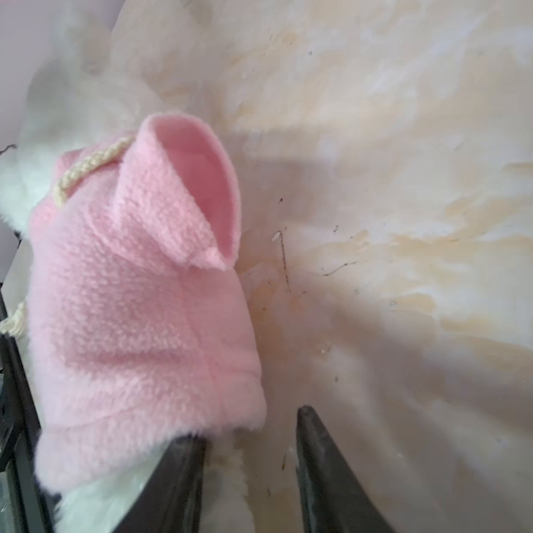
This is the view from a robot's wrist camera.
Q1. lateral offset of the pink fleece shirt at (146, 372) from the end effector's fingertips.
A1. Left 2.7 centimeters

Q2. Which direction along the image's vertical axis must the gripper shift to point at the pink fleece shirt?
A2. Up

